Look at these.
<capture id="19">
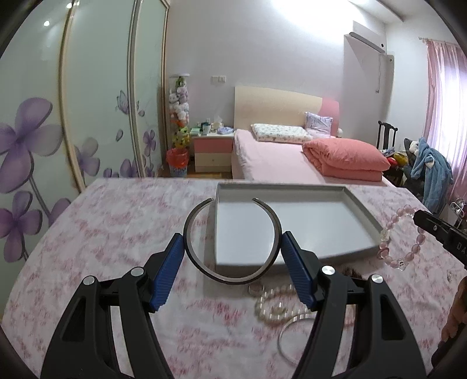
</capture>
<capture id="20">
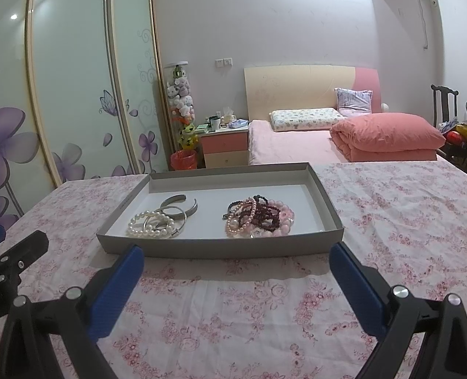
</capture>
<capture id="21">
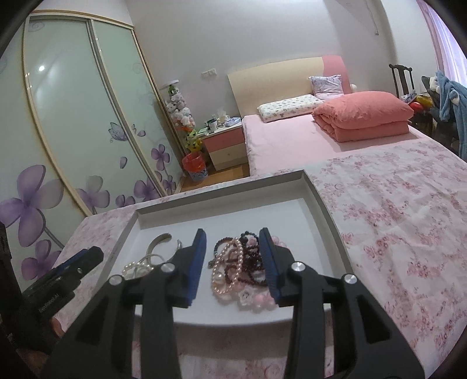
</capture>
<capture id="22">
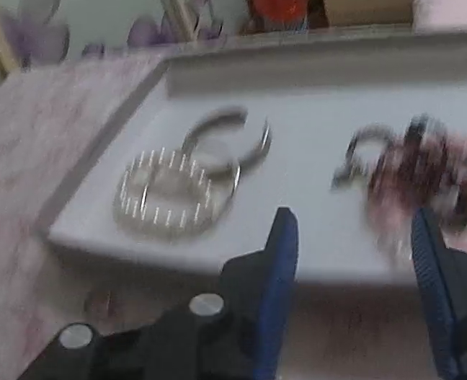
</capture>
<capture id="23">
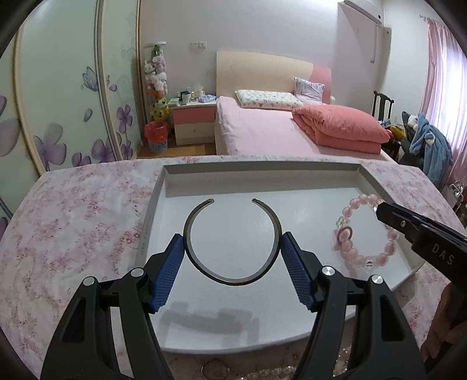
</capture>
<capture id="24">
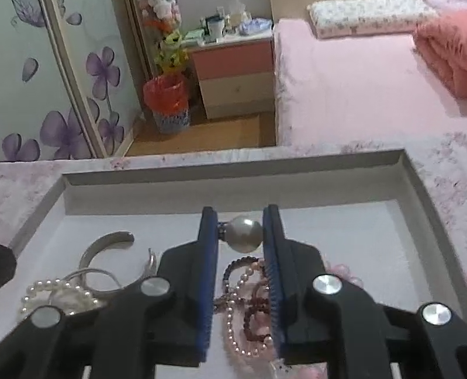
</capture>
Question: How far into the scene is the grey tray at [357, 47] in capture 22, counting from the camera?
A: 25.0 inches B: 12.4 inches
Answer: B

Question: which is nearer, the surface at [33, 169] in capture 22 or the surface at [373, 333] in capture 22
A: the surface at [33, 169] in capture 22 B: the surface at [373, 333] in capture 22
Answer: B

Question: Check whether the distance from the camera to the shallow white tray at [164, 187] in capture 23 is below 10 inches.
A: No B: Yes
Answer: B

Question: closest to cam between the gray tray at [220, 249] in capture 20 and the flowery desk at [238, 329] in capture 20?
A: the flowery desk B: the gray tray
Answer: A

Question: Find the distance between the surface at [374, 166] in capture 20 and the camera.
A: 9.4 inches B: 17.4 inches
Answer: B

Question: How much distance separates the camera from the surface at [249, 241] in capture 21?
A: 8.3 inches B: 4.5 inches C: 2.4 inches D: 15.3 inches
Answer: A

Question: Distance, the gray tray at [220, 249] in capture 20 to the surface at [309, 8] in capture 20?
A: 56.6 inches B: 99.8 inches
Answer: B

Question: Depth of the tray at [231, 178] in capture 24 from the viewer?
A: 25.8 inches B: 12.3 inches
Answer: B

